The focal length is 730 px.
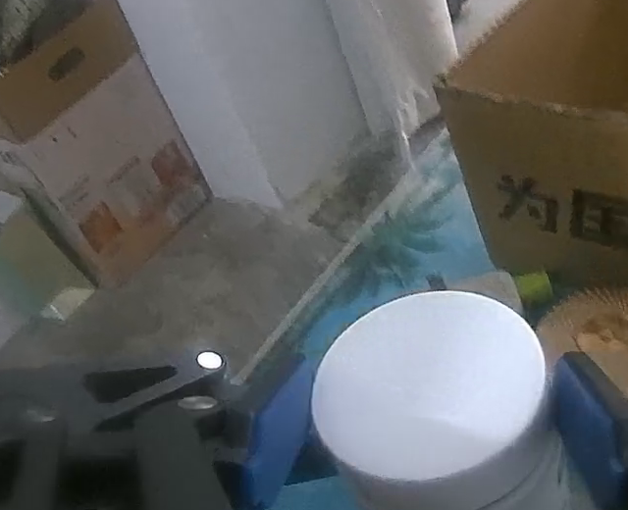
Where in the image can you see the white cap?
[430,384]

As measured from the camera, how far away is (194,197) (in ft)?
5.310

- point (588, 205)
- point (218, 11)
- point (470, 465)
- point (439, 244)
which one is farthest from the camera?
point (218, 11)

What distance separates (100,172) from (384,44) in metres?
0.626

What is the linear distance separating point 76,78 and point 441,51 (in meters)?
0.759

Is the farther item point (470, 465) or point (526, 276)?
point (526, 276)

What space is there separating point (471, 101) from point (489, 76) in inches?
2.62

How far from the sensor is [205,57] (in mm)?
1281

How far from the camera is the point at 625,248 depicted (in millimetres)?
317

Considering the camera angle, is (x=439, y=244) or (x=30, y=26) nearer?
(x=439, y=244)

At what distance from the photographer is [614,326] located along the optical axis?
0.295 metres

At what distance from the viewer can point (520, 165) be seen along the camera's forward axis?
0.326 meters

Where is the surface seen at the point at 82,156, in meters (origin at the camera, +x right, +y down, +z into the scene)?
(-0.471, -0.191, 1.408)

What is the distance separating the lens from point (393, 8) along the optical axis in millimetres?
1322

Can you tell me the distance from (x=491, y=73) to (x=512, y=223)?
0.084m

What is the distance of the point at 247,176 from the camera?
148.6cm

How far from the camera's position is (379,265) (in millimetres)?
467

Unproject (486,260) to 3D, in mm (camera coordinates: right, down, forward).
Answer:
(101, 3, 421)
